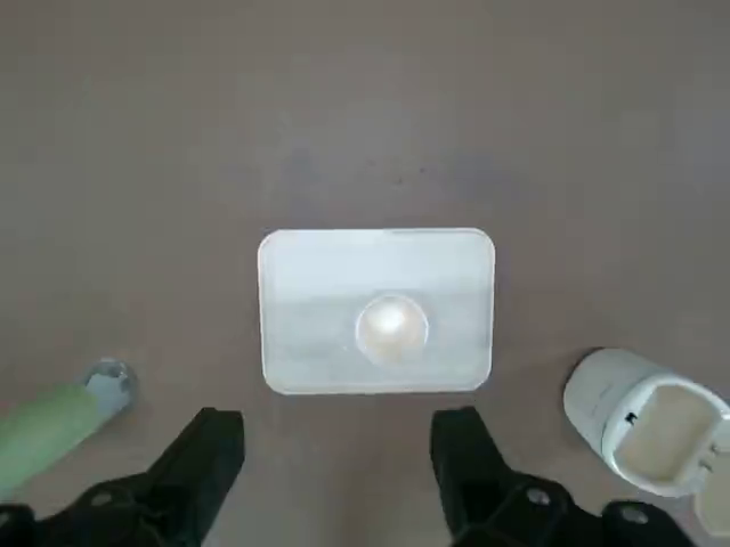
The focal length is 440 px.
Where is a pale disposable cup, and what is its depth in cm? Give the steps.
Location: (391, 324)
Endpoints: (356, 334), (426, 324)
Apparent size = sqrt((426 - 356)^2 + (334 - 324)^2) = 71 px
Real size ≈ 9.4 cm
Depth = focal length * real size / apparent size = 440 * 9.4 / 71 = 58.3 cm
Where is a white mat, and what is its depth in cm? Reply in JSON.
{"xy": [319, 285], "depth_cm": 57.8}
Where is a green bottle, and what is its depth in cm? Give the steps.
Location: (56, 416)
Endpoints: (38, 396), (74, 447)
Apparent size = sqrt((74 - 38)^2 + (447 - 396)^2) = 62 px
Real size ≈ 6.8 cm
Depth = focal length * real size / apparent size = 440 * 6.8 / 62 = 48.3 cm
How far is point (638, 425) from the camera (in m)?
0.546
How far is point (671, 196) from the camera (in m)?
0.572
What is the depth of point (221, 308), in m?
0.583
